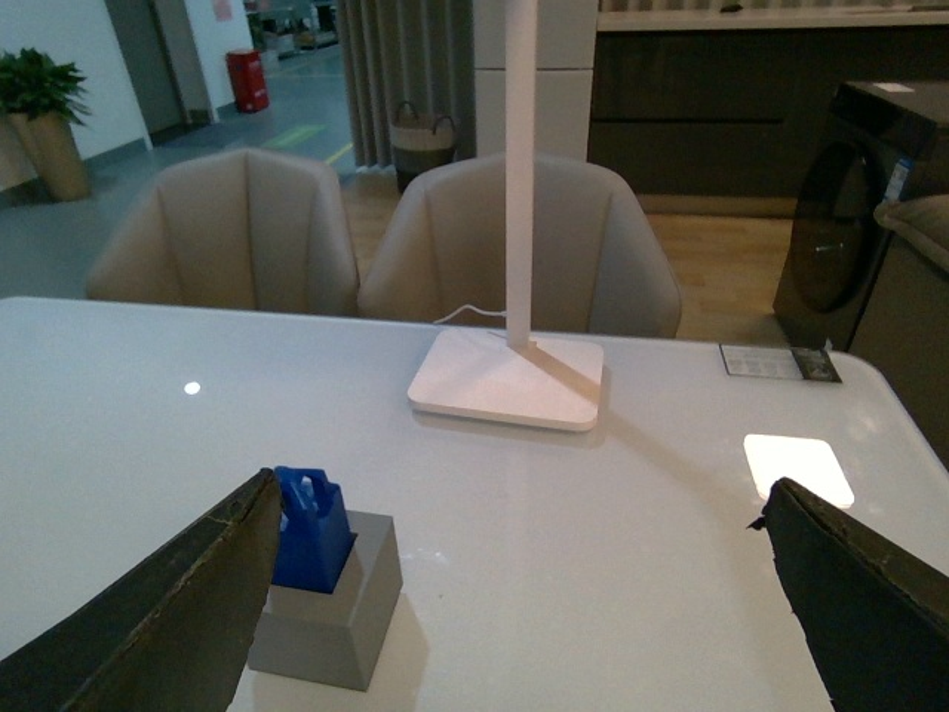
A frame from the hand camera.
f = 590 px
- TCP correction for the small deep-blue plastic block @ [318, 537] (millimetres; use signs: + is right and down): (-100, 191)
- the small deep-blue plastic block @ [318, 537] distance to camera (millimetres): 344
